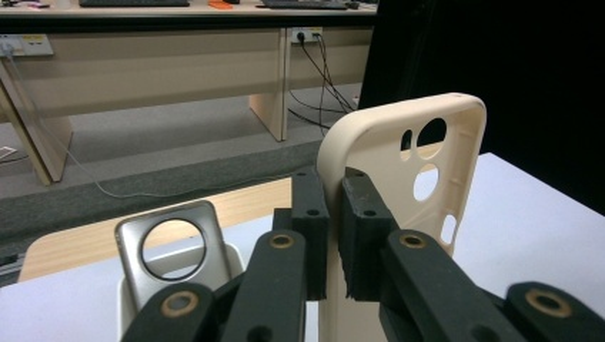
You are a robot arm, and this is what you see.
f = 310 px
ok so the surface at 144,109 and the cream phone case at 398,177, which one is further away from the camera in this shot surface at 144,109
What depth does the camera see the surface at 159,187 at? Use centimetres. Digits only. 153.0
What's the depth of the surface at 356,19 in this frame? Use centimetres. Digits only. 146.1
